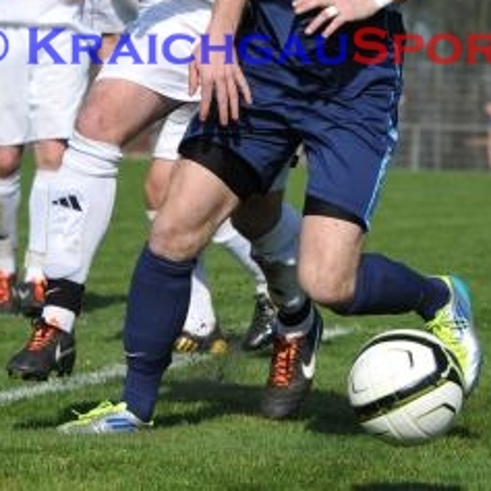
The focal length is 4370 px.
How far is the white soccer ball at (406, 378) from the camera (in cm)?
1145.3
